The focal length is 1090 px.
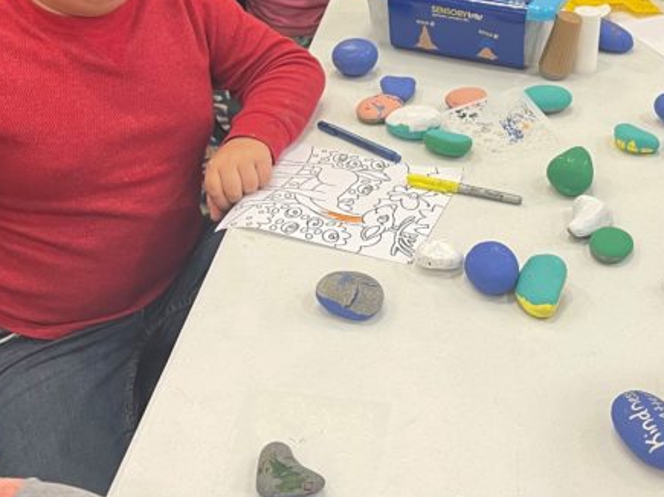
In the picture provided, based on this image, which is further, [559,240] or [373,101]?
[373,101]

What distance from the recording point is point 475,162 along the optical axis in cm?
131

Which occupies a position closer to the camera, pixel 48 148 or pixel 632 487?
pixel 632 487

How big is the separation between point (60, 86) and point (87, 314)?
0.98 feet

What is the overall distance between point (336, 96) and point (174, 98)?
0.74 feet

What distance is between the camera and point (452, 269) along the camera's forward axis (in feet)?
3.69

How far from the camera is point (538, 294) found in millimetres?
1060

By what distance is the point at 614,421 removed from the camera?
0.94 metres

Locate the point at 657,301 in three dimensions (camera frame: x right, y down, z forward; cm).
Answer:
(33, 5, 108)

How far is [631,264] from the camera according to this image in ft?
3.72

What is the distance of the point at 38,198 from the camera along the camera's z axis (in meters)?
1.34

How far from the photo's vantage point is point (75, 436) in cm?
133

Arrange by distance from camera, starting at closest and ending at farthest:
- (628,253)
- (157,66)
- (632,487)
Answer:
(632,487) < (628,253) < (157,66)

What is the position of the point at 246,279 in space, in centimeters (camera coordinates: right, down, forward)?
(-8, 3, 113)

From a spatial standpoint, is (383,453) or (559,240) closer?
(383,453)

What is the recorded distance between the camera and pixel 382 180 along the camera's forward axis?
129 cm

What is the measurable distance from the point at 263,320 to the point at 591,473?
34cm

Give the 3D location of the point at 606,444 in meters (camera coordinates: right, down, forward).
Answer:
(0.23, 0.16, 0.93)

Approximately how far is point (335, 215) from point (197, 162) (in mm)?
278

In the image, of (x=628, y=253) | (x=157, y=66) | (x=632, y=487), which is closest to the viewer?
(x=632, y=487)

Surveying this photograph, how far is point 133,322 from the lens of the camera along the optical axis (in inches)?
57.3

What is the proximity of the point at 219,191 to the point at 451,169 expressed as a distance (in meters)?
0.27

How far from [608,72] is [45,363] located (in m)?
0.84
